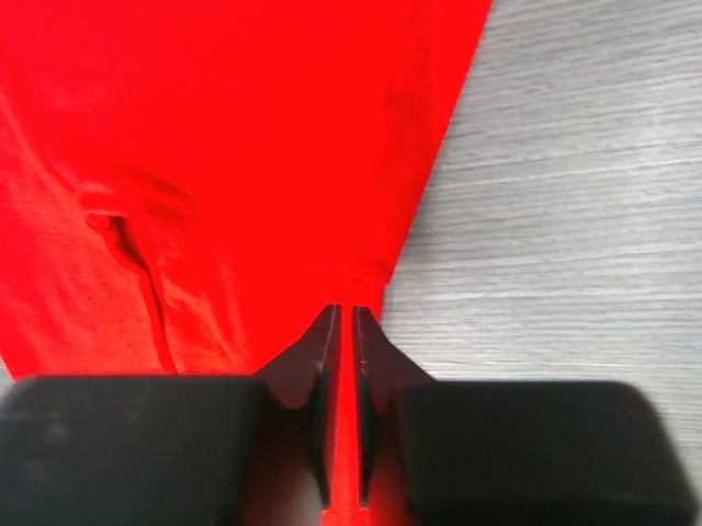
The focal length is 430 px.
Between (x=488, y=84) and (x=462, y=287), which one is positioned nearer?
(x=488, y=84)

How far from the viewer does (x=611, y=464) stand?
0.101ft

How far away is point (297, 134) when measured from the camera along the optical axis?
0.519ft

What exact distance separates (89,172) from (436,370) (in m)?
0.173

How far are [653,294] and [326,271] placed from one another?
122mm

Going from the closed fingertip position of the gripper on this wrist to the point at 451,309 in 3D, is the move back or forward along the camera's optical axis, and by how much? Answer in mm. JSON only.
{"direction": "forward", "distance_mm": 28}

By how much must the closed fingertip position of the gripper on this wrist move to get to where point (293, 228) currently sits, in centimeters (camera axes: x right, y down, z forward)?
(-2.1, -3.2, 2.4)

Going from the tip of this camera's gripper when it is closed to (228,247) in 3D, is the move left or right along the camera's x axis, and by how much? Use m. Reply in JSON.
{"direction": "left", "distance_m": 0.050}

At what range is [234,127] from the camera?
0.163 meters

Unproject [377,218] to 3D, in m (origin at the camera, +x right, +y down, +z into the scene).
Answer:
(0.010, -0.017, 0.164)

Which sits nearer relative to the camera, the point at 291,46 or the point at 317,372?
the point at 317,372

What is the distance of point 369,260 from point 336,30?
0.273 ft

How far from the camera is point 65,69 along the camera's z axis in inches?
6.74

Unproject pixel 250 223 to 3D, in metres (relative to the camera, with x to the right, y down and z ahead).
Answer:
(-0.042, -0.016, 0.177)

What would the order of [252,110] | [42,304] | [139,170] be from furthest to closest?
[42,304]
[139,170]
[252,110]

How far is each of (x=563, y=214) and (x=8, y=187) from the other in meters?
0.241

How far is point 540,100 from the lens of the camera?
0.455ft

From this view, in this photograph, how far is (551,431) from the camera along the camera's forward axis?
0.032m

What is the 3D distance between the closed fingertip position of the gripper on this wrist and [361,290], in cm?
3.1

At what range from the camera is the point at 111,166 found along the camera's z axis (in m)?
0.180

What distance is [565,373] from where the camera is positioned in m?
0.174

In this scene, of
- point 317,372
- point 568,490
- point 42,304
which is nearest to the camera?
point 568,490

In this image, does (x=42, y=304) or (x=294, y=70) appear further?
(x=42, y=304)

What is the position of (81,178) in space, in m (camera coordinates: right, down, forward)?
(-0.117, -0.036, 0.184)

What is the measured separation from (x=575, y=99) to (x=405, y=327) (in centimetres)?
10.6

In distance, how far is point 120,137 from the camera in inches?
6.95

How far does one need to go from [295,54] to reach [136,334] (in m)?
0.160
